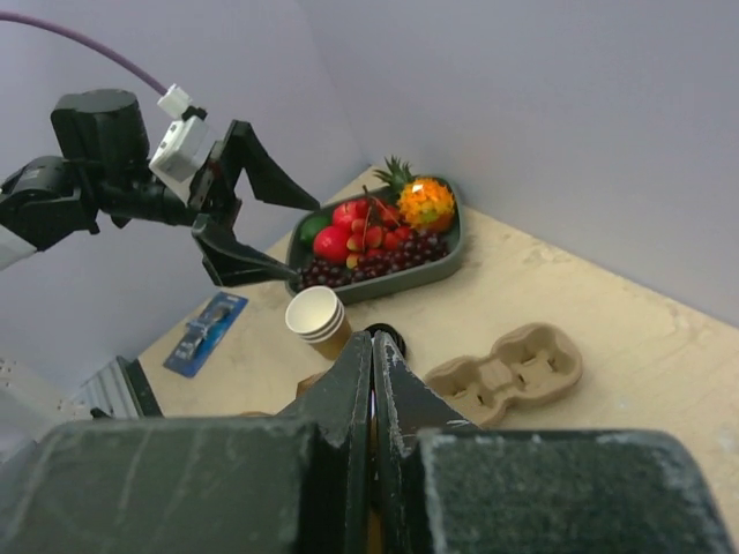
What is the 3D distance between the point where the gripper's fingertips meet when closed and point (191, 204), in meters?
0.33

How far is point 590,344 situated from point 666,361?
0.311ft

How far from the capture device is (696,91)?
1.444 ft

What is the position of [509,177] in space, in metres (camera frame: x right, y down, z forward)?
(0.218, -0.178, 0.754)

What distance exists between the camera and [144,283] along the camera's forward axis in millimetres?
949

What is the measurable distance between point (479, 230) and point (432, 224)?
10.0cm

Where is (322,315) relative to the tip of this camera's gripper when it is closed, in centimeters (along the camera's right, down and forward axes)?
(-8.5, 3.1, 55.1)

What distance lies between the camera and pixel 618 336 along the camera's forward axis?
0.64 m

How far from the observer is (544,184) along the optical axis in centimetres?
69.8

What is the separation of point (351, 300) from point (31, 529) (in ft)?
2.67

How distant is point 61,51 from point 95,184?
45.8 cm

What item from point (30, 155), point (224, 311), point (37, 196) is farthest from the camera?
point (224, 311)

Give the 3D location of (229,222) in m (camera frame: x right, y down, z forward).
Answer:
(-0.152, -0.063, 0.460)

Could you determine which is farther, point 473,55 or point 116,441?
point 473,55

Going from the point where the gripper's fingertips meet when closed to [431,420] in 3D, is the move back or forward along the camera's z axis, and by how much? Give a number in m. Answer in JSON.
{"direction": "back", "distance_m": 0.115}

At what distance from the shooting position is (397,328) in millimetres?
782

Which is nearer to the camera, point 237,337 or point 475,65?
point 475,65

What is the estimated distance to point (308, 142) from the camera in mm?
1031

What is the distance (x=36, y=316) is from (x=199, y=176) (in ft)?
2.22

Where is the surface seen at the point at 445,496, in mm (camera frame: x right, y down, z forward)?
(4, 14, 31)

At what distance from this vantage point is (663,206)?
1.824ft

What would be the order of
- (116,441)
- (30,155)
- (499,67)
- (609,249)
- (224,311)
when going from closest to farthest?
(116,441) → (499,67) → (609,249) → (30,155) → (224,311)

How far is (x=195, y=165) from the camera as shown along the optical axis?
1.221 feet

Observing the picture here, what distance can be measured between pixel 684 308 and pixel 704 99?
0.31m

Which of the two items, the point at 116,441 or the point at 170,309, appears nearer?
the point at 116,441

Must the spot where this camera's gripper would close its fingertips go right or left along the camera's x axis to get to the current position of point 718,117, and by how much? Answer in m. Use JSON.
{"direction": "right", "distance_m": 0.335}

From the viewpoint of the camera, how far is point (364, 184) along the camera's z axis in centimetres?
109.2
